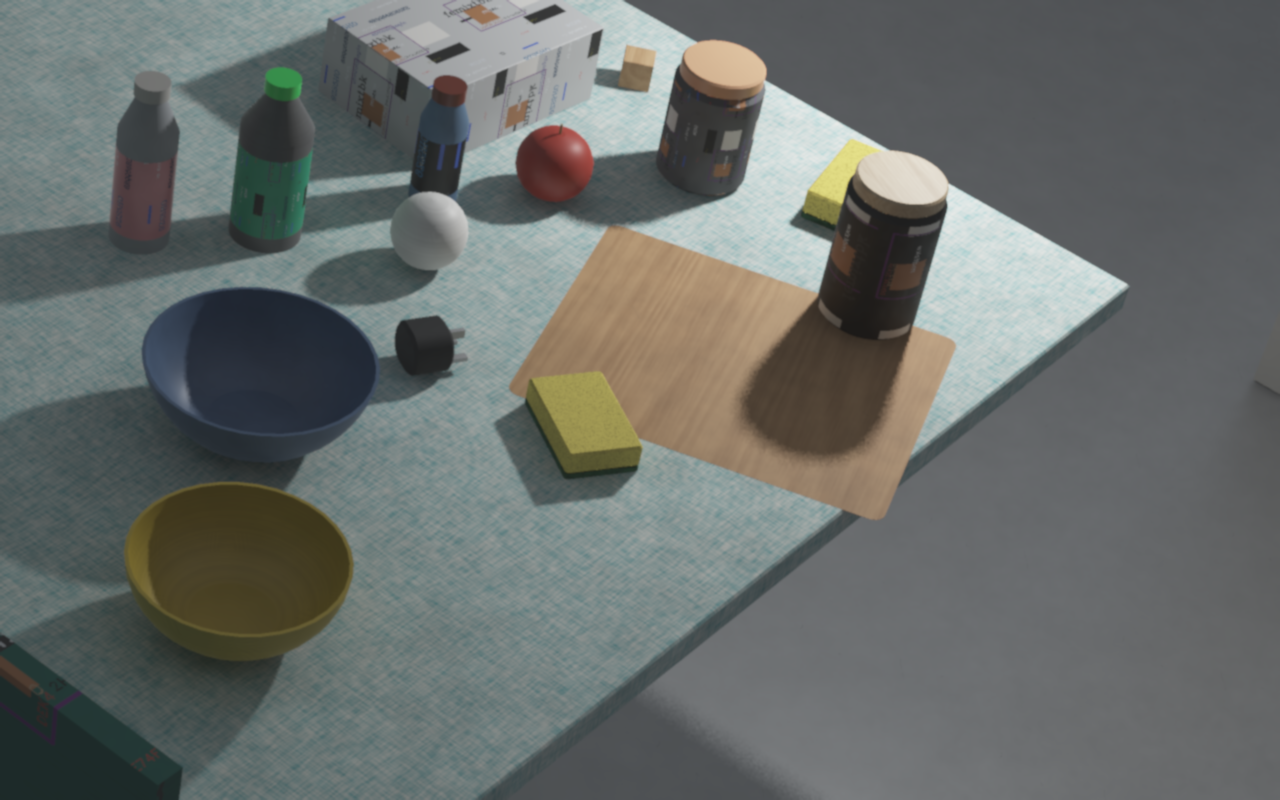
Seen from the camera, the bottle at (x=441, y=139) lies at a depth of 2.6 metres.
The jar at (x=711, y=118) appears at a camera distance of 2.7 metres.
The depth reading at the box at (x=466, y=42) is 2.7 metres.
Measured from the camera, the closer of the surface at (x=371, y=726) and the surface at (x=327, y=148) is the surface at (x=371, y=726).
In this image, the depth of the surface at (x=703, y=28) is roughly 4.2 metres.
